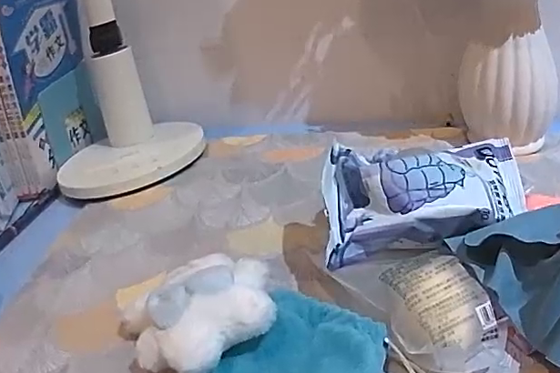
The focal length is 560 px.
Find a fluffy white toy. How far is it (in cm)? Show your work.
Location: (209, 304)
Edge pixels: (137, 358), (268, 271)
Span in pixels = sqrt((268 - 137)^2 + (358 - 271)^2) = 157 px
Physical span: about 8.4 cm
Depth = focal length * physical span / span in pixels = 560 * 8.4 / 157 = 30.0 cm
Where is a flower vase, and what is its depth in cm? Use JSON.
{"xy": [508, 70], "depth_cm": 43.1}
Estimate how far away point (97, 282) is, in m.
0.370
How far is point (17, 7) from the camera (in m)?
0.426
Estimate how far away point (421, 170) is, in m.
0.310
